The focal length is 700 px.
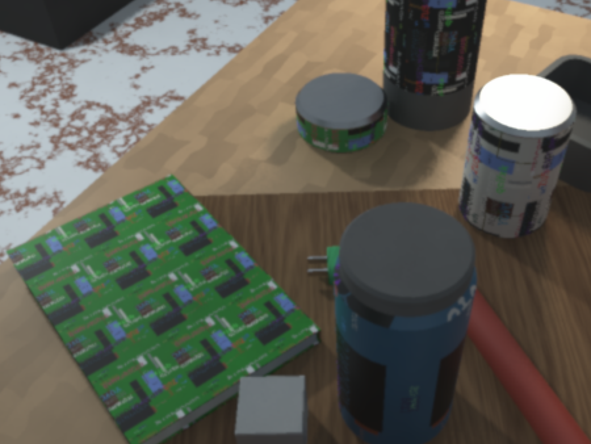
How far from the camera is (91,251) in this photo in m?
0.55

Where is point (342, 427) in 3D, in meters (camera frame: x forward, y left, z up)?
(0.447, -0.030, -0.134)

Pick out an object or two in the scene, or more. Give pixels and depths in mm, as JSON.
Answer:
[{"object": "can", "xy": [342, 112], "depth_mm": 629}, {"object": "cube", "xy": [272, 419], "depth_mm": 411}]

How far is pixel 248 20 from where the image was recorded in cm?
247.5

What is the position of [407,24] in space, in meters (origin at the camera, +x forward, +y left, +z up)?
(0.594, -0.095, 0.166)

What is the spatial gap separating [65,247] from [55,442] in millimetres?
159

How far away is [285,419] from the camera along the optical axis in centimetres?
41.0

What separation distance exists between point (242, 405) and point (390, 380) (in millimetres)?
100

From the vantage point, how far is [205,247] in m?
0.55

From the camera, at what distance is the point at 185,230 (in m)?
0.56

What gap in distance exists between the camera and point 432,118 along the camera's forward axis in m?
0.65

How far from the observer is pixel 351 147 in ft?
2.08

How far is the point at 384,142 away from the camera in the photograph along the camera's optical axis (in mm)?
651
